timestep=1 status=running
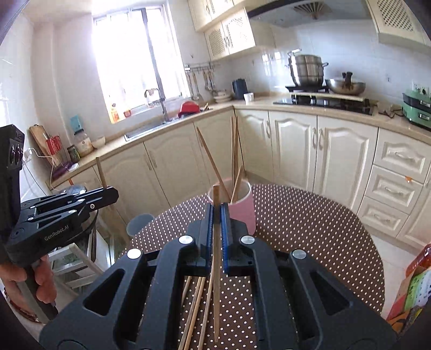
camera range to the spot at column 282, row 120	1060 millimeters
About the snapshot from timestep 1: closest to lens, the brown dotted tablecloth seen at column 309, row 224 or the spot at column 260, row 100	The brown dotted tablecloth seen at column 309, row 224
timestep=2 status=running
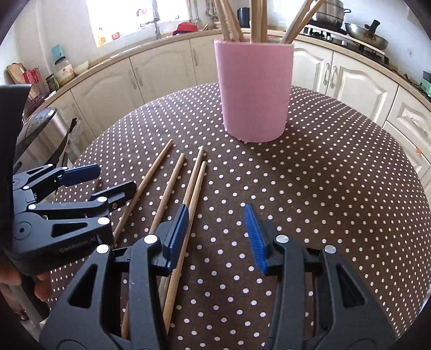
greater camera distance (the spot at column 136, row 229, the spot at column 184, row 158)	The spot at column 184, row 158
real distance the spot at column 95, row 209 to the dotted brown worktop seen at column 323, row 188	180 millimeters
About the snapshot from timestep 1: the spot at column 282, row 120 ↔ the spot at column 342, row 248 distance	998 millimeters
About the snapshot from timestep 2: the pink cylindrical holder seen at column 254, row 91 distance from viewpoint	137 millimeters
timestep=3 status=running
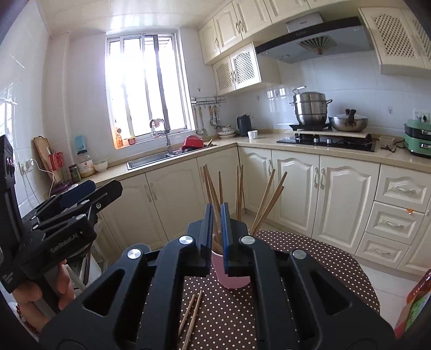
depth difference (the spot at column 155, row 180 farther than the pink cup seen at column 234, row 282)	880 millimeters
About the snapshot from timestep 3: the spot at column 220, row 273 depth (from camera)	260 millimeters
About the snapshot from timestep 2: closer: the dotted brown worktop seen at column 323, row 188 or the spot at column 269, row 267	The spot at column 269, row 267
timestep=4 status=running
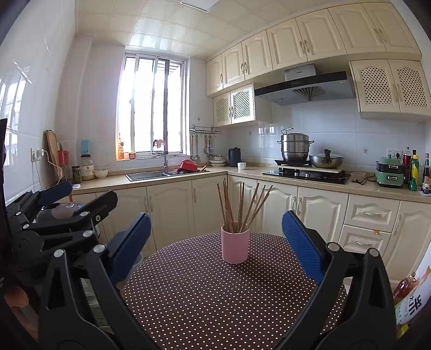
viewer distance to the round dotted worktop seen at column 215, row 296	290 millimeters
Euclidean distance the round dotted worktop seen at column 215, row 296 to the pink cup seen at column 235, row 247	148 millimeters
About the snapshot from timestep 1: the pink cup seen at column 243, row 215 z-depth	276 millimeters
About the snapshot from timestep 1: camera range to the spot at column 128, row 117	1431 millimeters
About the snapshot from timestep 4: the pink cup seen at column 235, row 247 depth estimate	406 millimeters
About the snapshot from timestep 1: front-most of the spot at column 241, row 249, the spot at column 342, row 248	The spot at column 241, row 249
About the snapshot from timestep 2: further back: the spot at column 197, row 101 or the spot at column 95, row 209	The spot at column 197, row 101
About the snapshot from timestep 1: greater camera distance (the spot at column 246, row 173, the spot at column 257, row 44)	The spot at column 246, row 173
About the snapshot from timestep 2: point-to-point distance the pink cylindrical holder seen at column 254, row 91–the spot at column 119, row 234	177 millimeters
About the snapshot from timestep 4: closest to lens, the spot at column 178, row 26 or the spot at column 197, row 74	The spot at column 178, row 26
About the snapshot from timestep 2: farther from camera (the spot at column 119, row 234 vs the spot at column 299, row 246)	The spot at column 119, row 234
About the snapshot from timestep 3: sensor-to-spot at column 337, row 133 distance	802 millimeters
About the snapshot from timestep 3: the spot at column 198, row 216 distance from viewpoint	1389 millimeters
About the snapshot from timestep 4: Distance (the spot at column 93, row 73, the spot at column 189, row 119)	1337 millimeters
